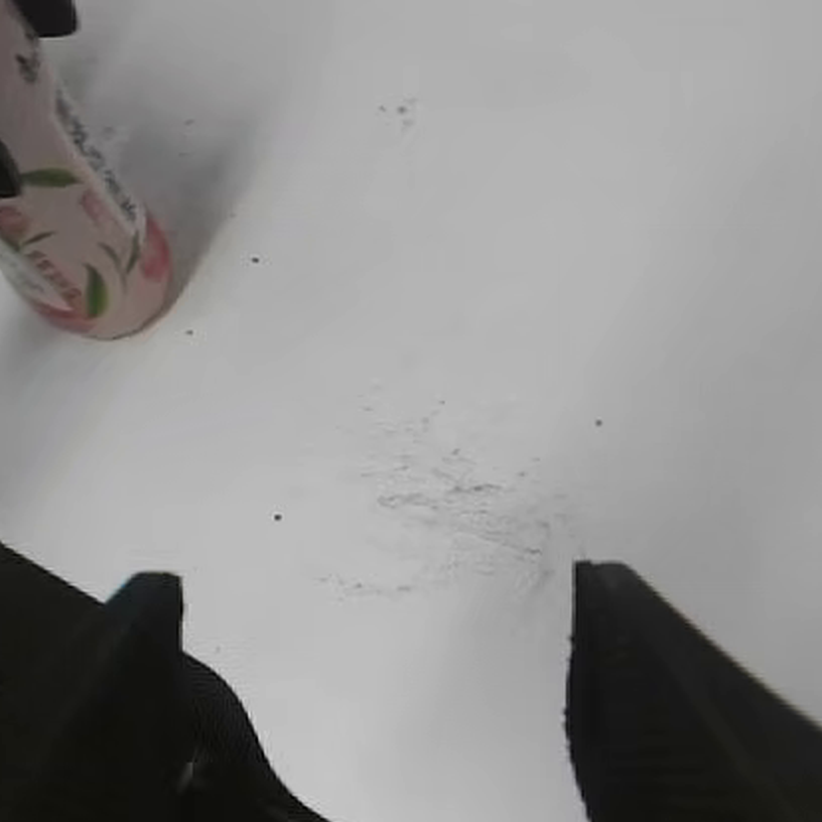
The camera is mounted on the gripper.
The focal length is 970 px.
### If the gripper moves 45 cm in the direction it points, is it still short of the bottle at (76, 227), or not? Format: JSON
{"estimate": false}

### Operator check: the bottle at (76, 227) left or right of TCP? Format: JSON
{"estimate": "left"}

